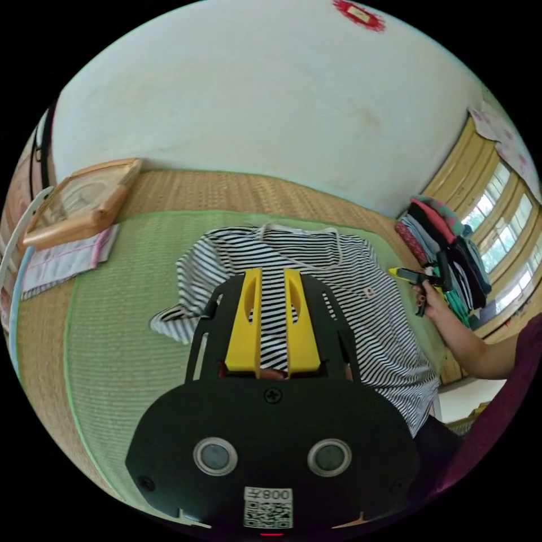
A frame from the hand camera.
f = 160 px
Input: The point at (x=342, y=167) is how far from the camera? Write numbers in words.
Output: Eighty-one centimetres.
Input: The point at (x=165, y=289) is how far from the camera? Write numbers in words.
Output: Thirty centimetres.
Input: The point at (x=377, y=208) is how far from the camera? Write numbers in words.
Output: One hundred nineteen centimetres.
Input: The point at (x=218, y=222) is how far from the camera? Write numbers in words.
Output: Forty-five centimetres.
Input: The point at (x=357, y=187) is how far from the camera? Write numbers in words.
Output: Ninety-seven centimetres.
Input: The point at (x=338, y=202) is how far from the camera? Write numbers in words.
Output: Eighty-nine centimetres.
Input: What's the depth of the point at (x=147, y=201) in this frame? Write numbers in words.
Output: Forty centimetres.
